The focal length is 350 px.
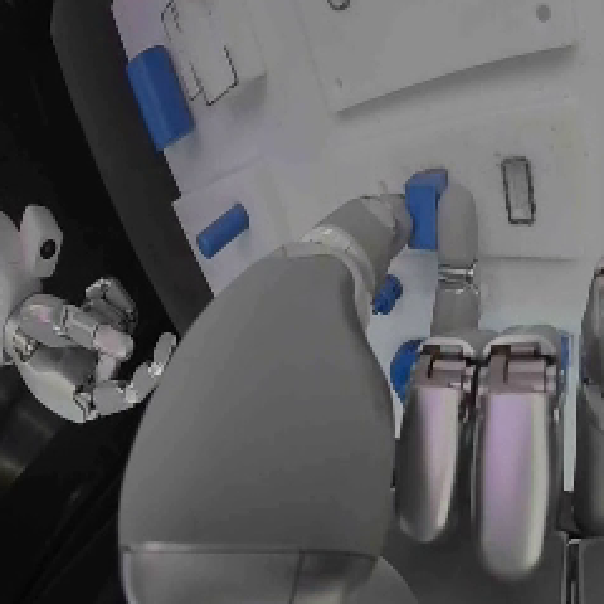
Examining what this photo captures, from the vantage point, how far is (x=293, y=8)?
0.15 meters

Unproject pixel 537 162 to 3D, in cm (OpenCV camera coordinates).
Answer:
(8.5, -4.2, 10.0)

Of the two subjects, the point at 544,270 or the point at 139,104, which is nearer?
the point at 544,270

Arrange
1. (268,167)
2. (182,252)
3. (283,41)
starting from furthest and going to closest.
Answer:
(182,252) → (268,167) → (283,41)

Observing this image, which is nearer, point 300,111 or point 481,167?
point 481,167

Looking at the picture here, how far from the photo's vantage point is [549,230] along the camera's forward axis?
109 millimetres

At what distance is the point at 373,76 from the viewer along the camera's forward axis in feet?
0.43

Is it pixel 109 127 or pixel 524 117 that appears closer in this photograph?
pixel 524 117

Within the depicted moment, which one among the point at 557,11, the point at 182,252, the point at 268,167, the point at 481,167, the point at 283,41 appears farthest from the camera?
the point at 182,252

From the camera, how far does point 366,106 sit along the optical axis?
150 mm

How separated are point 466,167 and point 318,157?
0.09 metres

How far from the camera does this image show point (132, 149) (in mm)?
395

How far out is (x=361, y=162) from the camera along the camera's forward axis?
0.16m

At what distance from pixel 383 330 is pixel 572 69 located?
0.564ft

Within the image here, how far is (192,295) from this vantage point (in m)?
0.47

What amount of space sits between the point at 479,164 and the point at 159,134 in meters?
0.23

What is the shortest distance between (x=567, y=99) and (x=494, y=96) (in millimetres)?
29

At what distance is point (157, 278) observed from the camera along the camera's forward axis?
22.18 inches

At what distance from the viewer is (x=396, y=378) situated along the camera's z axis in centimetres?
21.6

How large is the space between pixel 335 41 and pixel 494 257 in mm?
108

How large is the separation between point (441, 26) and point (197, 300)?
42.1 centimetres

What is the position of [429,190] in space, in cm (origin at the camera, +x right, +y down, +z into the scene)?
(4.8, -3.6, 12.3)

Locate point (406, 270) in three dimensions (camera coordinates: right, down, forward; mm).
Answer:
(59, -15, 186)
